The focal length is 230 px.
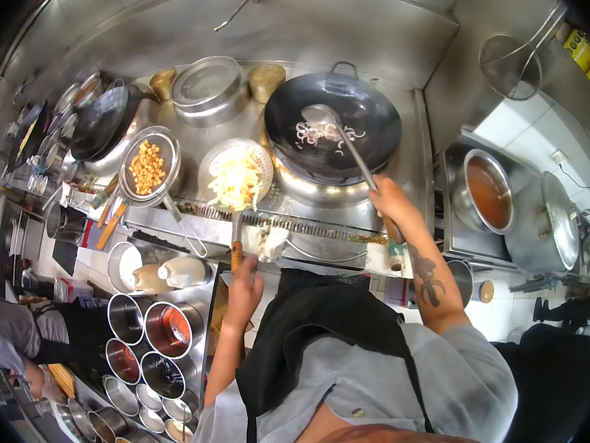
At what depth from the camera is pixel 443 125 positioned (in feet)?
2.597

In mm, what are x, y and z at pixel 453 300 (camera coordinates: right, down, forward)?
(294, 145, 326)

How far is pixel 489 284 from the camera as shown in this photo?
3.372ft

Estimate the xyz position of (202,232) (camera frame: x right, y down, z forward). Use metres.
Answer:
(-0.311, 0.037, 0.717)

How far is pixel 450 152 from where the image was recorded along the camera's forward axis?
640 millimetres

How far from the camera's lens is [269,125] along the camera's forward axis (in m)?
0.687

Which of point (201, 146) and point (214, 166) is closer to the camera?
point (214, 166)

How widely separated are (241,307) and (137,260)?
1.413ft

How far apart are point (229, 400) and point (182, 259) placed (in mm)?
395

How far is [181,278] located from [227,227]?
0.267 meters

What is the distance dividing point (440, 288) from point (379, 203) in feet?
0.688

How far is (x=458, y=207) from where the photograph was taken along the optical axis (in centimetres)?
62.1

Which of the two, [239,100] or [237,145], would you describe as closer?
[237,145]

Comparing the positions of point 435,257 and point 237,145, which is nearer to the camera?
point 435,257

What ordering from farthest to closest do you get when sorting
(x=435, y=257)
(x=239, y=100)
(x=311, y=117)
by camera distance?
(x=239, y=100), (x=311, y=117), (x=435, y=257)

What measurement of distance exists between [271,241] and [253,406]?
0.491 meters

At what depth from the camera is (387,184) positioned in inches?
16.98

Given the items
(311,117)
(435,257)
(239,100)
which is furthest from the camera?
(239,100)

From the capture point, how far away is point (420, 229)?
1.251 feet

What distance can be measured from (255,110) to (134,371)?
1.148 metres

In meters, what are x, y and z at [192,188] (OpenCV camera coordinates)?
(-0.397, -0.128, 0.810)

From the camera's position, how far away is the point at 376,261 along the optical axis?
0.669m

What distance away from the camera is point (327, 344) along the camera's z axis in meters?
0.276
